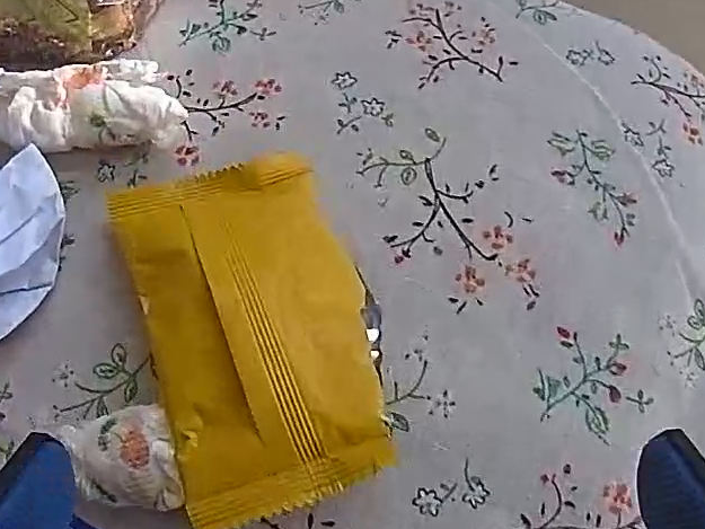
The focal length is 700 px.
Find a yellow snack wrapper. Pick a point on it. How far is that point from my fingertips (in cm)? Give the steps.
Where the fingertips would meet: at (366, 440), depth ≈ 12.9 cm
Yellow snack wrapper: at (249, 292), depth ≈ 20.1 cm
Ahead = object depth − fingertip depth = 20.1 − 12.9 = 7.2 cm
Right of the fingertips ≈ -3.3 cm
Down from the fingertips ≈ -2.4 cm
Straight-line distance = √(ahead² + right² + down²) = √(7.2² + (-3.3)² + (-2.4)²) = 8.3 cm
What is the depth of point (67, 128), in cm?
24.6
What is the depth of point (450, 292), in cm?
23.7
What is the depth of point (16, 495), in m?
0.087
